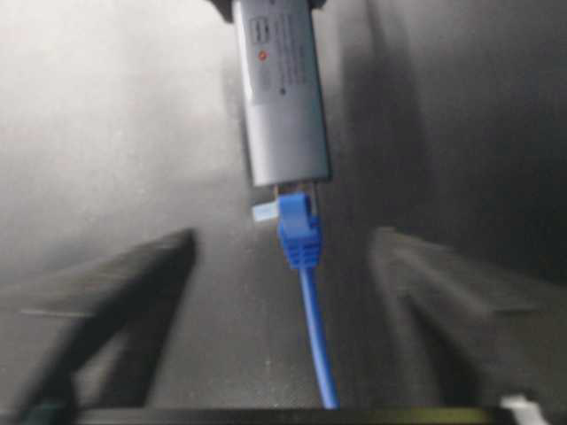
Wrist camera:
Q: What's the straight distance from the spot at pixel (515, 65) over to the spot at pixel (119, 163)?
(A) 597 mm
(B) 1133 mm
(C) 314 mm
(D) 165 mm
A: (D) 165 mm
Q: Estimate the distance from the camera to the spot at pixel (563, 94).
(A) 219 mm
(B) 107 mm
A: (A) 219 mm
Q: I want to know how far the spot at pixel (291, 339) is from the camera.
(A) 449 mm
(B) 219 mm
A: (B) 219 mm
